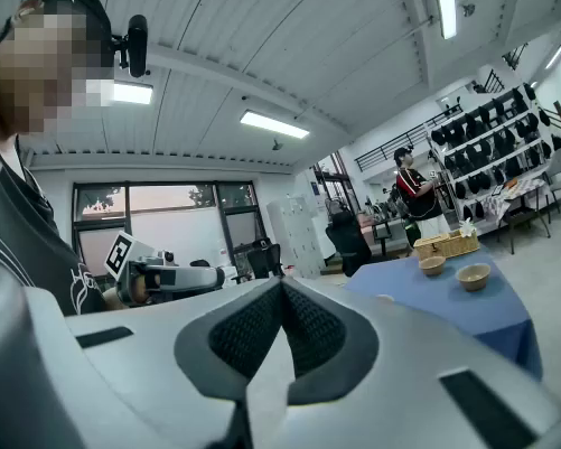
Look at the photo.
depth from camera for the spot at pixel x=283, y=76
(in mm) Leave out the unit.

1620

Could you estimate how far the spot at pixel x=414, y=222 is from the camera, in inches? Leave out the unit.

71.2

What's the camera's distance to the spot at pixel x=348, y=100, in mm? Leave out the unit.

2323

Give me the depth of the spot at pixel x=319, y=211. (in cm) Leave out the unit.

523.3

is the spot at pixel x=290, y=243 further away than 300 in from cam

No.

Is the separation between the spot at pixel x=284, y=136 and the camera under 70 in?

No.

